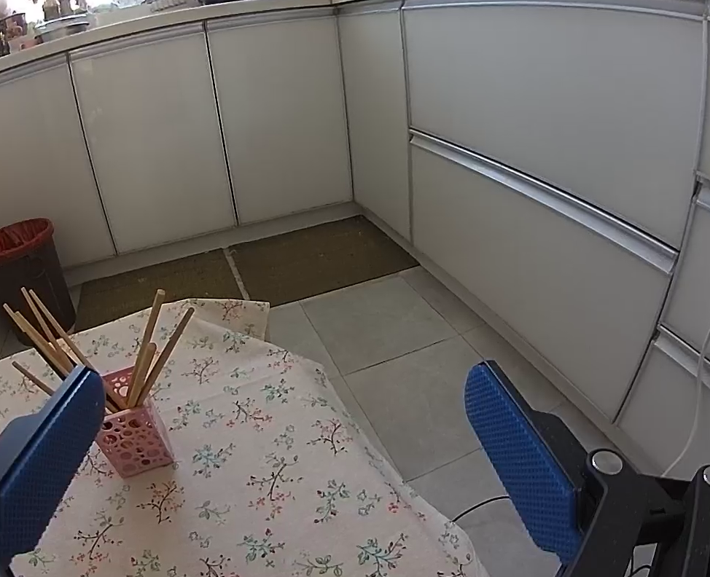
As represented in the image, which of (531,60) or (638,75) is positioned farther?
(531,60)

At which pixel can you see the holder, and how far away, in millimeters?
(138, 431), 413 millimeters

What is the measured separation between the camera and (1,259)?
33.42 inches

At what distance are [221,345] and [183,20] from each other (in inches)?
36.89

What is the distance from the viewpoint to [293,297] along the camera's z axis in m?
1.206

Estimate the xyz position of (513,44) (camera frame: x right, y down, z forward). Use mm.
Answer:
(280, -393, 637)

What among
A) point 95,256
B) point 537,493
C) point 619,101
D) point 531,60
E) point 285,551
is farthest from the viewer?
point 95,256

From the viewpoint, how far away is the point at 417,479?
722mm

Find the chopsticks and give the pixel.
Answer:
(149, 347)

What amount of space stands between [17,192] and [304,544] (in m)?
1.267

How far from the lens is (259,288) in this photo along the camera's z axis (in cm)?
125.0

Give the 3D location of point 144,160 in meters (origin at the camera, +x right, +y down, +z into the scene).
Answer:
(-0.611, -0.371, 1.171)

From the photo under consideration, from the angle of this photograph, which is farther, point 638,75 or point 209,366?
point 209,366

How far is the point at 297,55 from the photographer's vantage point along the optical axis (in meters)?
1.201

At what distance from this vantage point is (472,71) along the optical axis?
2.494 ft

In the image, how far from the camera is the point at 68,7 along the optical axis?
4.056ft

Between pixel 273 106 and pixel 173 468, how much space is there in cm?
110.5

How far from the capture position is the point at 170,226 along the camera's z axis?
131.6cm

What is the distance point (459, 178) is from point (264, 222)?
745 millimetres
